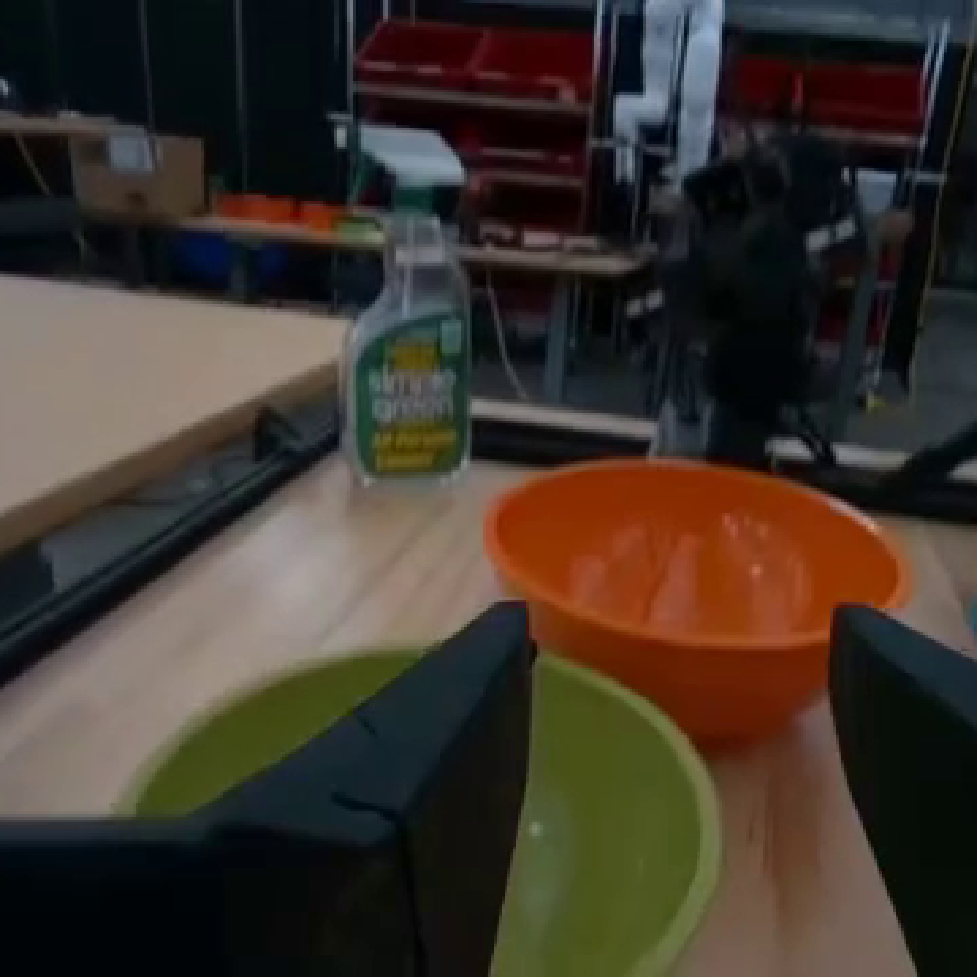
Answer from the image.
I need the approach-axis distance from the fingertips to the green bowl @ (557, 788).
=> ~192 mm.
Up or down, and how much, to bring the fingers in line with the green bowl @ (557, 788) in the wrist camera picture?
=> Down by 173 mm.
Determine whether the green bowl @ (557, 788) is positioned to the right of the gripper in the frame. Return a boolean.
=> False
